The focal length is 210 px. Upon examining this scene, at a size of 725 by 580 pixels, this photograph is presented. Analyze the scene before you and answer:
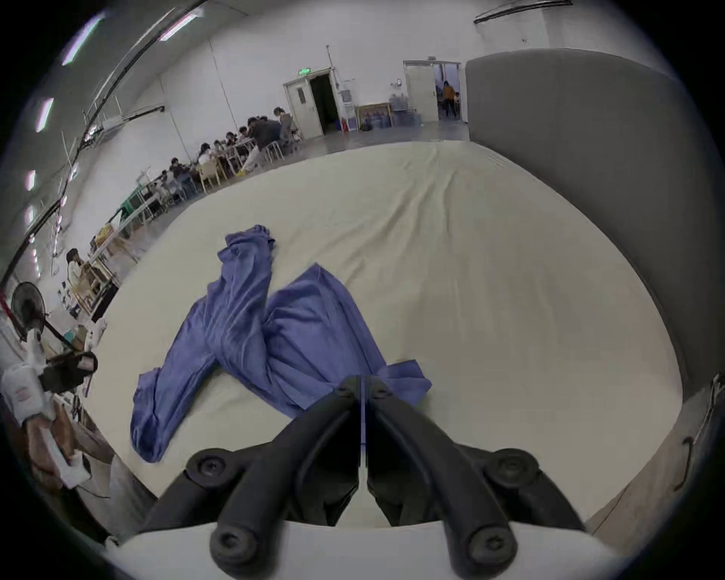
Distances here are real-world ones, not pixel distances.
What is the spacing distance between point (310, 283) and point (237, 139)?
5.78m

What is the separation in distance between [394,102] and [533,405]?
6858 millimetres

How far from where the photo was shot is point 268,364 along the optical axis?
0.26 metres

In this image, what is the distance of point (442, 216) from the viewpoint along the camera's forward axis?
0.43 metres

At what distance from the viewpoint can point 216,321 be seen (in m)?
0.33

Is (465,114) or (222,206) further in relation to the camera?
(465,114)

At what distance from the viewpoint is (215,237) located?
1.989ft

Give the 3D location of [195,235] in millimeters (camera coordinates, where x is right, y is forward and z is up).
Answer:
(-688, 697, 229)

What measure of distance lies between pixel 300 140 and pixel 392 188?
6.50 m

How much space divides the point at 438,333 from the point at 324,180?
2.294 ft

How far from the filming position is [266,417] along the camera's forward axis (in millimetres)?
220

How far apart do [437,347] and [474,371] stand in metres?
0.06

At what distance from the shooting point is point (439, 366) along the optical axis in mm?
233

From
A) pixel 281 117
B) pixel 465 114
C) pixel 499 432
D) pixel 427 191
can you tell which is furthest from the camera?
pixel 465 114

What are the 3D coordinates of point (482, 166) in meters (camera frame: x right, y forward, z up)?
(0.442, 0.625, 0.456)

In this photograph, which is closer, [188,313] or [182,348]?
[182,348]

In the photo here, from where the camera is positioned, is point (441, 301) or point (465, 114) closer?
point (441, 301)

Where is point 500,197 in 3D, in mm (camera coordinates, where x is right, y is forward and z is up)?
(366, 459, 246)

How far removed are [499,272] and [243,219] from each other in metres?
0.75

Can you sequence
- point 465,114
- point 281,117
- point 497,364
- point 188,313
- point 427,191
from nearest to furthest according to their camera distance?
point 497,364
point 188,313
point 427,191
point 281,117
point 465,114

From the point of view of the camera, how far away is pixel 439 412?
198 mm

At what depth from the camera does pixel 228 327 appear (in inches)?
11.37

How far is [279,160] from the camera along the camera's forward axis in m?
4.11
